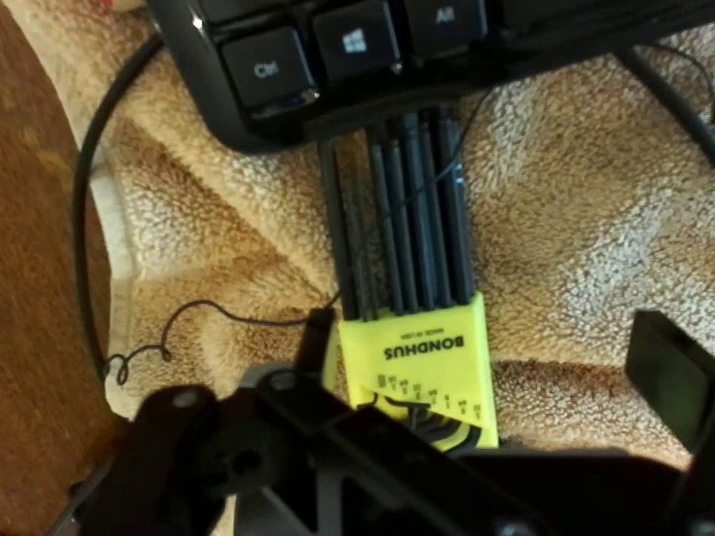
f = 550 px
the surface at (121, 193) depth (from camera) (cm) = 17.5
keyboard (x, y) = (358, 51)
